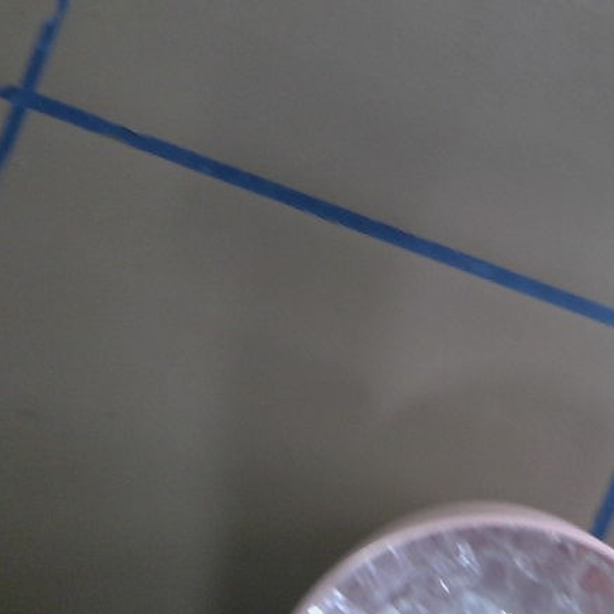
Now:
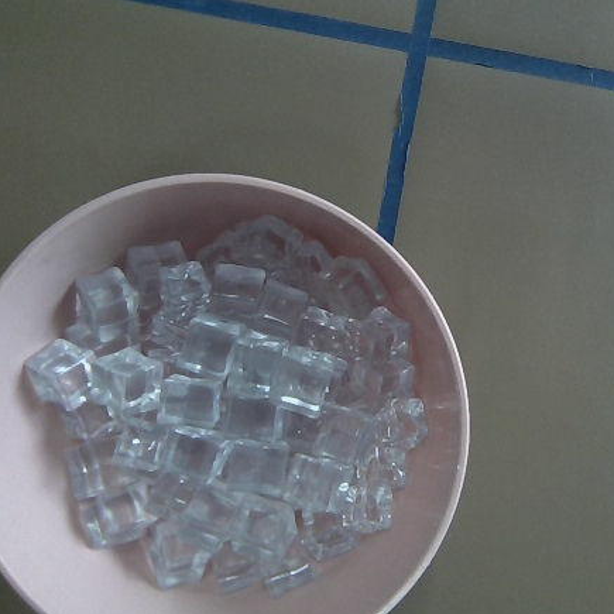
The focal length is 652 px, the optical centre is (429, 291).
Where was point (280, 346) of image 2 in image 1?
out of view
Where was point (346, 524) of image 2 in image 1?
out of view
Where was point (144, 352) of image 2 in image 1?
[411, 613]
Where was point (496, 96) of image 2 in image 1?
out of view
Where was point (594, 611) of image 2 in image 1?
out of view
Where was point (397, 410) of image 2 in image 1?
out of view
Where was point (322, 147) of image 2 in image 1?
[571, 417]
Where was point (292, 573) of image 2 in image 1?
out of view
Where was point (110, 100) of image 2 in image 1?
[391, 342]
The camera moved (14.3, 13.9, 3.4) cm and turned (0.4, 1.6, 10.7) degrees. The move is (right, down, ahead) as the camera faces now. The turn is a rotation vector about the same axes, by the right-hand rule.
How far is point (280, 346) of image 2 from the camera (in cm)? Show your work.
Same point in image 1: out of view, so can't triangulate
Depth ~ 29.6 cm
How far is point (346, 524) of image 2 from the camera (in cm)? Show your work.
Same point in image 1: out of view, so can't triangulate
Depth ~ 31.2 cm
